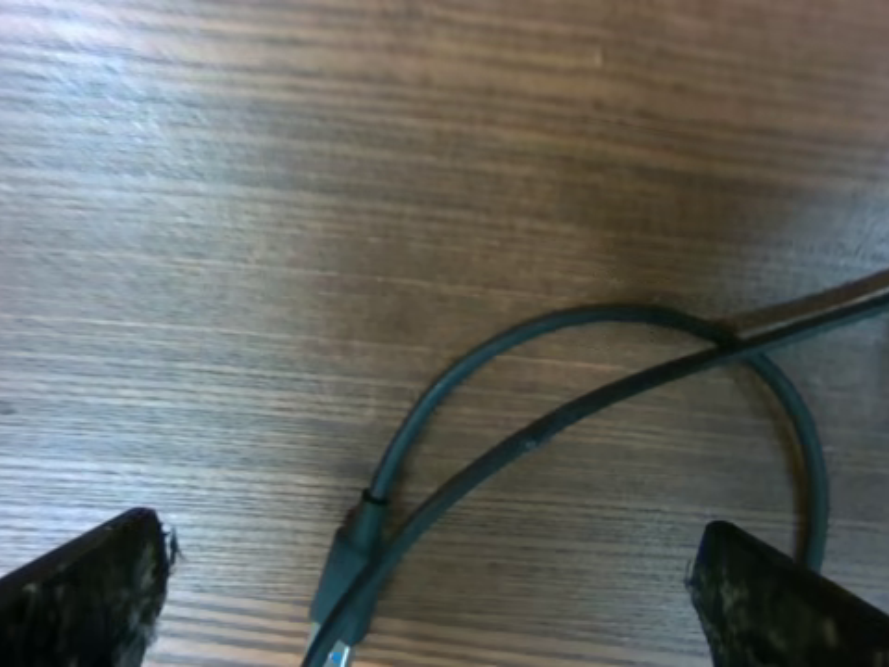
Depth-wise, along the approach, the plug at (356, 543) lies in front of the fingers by 3.8 centimeters.
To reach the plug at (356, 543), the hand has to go left.
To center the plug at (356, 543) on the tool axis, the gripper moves 1.9 centimeters to the left and 3.7 centimeters down.
